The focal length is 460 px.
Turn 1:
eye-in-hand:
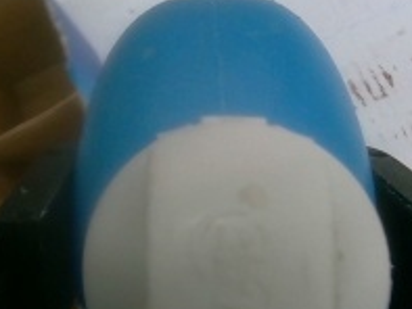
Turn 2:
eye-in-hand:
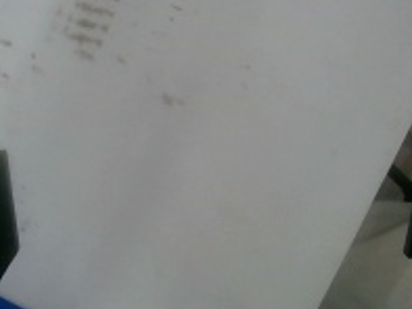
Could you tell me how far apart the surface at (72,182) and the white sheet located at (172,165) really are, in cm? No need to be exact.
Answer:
7 centimeters
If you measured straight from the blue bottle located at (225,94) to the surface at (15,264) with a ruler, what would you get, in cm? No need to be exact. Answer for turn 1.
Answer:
4 centimeters
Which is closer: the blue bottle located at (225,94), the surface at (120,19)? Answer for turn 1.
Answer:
the blue bottle located at (225,94)
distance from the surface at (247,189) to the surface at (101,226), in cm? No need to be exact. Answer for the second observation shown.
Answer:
11 centimeters
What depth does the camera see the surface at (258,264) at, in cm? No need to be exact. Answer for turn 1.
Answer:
6 centimeters
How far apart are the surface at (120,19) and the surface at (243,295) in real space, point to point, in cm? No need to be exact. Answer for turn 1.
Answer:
46 centimeters
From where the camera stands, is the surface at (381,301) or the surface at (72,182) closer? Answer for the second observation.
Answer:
the surface at (72,182)
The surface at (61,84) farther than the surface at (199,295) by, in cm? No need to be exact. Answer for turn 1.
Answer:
41 centimeters
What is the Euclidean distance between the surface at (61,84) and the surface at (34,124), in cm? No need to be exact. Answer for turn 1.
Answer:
17 centimeters
